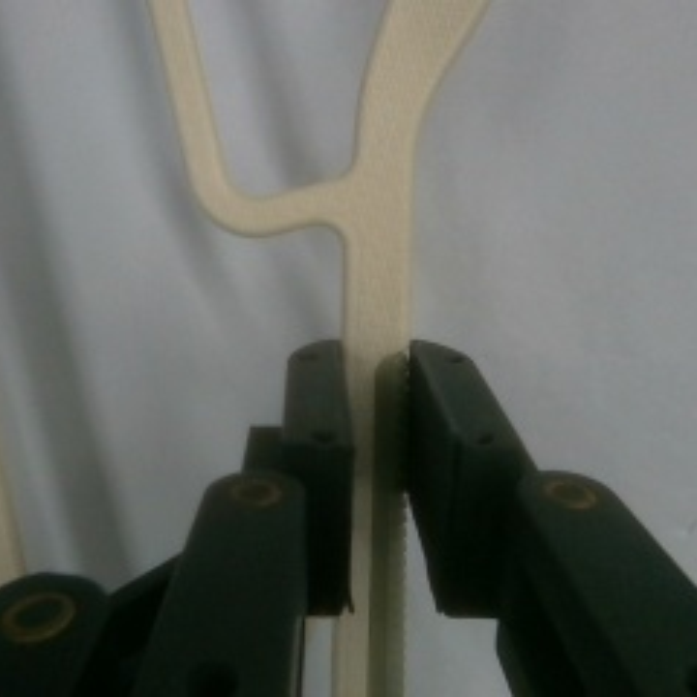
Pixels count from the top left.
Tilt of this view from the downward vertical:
10 degrees
